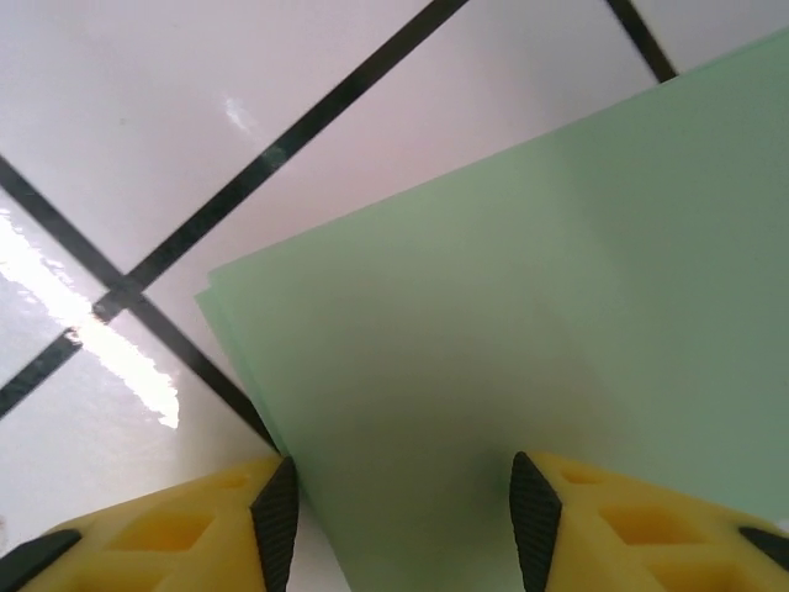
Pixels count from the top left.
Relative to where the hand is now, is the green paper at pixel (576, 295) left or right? Right
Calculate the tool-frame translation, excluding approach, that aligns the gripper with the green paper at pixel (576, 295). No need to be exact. Right 3 cm / up 3 cm
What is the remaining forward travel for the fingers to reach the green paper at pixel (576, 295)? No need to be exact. 2 cm
